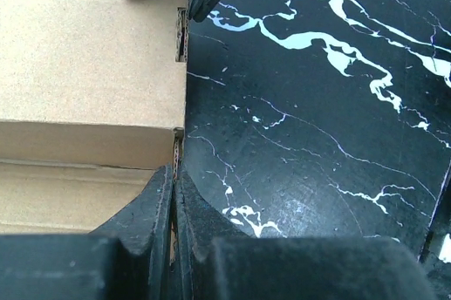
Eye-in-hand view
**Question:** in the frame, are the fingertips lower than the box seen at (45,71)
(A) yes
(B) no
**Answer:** A

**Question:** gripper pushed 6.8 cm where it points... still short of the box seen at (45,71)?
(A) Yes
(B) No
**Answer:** B

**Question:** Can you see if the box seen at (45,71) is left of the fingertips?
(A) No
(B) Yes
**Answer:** B

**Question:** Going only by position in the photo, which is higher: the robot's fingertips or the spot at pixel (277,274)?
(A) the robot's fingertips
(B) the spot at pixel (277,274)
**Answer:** A

